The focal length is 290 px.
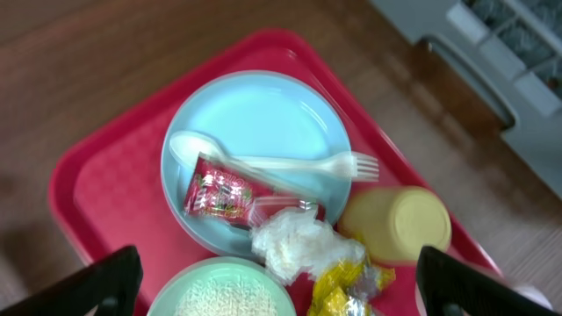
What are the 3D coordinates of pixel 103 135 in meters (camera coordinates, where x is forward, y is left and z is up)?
(0.272, 0.172, 0.023)

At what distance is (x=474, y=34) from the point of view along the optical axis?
298mm

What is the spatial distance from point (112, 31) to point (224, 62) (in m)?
0.129

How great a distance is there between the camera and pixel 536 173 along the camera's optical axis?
33.8 centimetres

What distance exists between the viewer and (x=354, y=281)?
9.55 inches

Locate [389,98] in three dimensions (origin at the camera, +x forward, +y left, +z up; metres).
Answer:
(0.338, -0.128, 0.072)

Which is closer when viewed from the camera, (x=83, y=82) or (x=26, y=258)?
(x=26, y=258)

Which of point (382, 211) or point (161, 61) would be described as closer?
point (382, 211)

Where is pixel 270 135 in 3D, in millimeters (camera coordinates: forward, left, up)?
(301, 12, 25)

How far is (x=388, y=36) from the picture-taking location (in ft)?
1.171

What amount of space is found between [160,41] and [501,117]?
1.341 ft

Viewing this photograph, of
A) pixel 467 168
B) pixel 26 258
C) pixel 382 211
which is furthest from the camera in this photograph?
pixel 467 168

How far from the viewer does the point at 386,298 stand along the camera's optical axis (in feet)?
0.940

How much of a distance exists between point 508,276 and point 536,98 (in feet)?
0.635

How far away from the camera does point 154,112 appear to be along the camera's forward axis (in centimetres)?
29.1

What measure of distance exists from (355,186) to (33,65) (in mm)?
358

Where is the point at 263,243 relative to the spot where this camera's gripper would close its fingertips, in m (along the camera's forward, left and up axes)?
(0.142, 0.014, -0.036)

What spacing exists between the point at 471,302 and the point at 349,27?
0.349m

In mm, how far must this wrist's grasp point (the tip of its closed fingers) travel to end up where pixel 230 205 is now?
169

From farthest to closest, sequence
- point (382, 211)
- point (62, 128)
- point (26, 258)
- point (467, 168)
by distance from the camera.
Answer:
point (467, 168) → point (62, 128) → point (26, 258) → point (382, 211)

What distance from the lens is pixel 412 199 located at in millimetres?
220

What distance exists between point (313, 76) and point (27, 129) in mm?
297

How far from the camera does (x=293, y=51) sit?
12.92 inches

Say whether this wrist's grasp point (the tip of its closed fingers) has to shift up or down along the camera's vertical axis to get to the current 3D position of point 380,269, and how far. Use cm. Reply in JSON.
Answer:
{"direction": "down", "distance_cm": 6.1}

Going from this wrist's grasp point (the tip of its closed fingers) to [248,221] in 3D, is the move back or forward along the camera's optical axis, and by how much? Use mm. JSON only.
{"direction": "forward", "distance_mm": 161}

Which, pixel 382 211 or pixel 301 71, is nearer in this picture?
pixel 382 211

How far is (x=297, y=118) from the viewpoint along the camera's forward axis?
0.309 metres
